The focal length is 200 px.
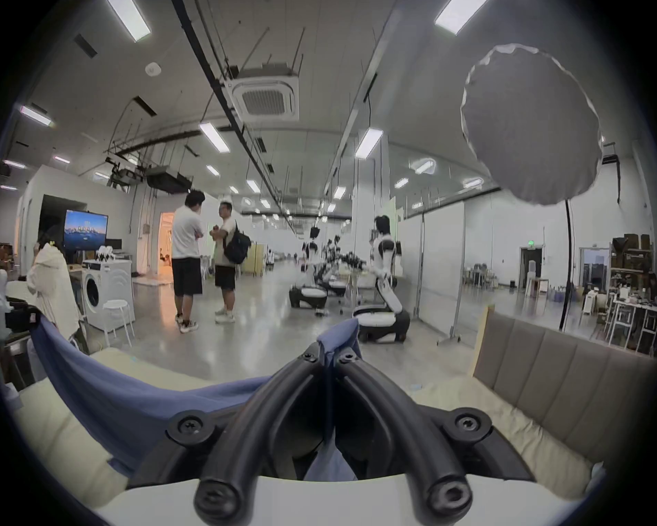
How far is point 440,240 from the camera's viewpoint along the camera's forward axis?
2.520m

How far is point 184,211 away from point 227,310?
147.3cm

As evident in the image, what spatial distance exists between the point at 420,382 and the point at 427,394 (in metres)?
0.949

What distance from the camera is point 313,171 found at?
834.4 cm

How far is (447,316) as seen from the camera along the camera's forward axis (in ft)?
7.352

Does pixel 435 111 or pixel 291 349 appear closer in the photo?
pixel 291 349

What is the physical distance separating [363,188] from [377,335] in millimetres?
5010

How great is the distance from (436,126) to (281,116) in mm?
4842

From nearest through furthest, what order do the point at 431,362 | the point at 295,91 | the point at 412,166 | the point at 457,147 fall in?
1. the point at 431,362
2. the point at 295,91
3. the point at 457,147
4. the point at 412,166

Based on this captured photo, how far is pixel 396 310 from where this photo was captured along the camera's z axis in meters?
2.313

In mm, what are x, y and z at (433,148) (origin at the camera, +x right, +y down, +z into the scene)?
(3894, -4262, 5813)

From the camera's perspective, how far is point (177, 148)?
540.9 centimetres

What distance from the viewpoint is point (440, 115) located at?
391.5 centimetres

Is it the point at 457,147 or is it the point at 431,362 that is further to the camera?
the point at 457,147

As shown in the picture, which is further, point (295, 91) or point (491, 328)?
point (295, 91)

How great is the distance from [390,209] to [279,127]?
16.647 feet

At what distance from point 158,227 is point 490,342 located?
878.9cm

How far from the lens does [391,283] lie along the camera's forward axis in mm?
2347

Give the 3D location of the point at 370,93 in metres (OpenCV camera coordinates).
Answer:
(1.082, -4.375, 3.760)

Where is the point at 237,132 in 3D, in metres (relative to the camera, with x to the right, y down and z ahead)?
(-1.994, -2.871, 3.406)

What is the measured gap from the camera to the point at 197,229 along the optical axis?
76.03 inches

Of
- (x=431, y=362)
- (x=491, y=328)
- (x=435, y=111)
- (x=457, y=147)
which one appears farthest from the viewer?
(x=457, y=147)

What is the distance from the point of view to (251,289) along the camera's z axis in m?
5.096
